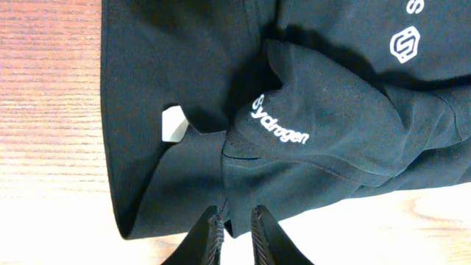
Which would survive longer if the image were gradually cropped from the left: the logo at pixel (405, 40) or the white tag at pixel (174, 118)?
the logo
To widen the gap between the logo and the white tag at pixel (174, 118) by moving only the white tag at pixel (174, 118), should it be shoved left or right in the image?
left
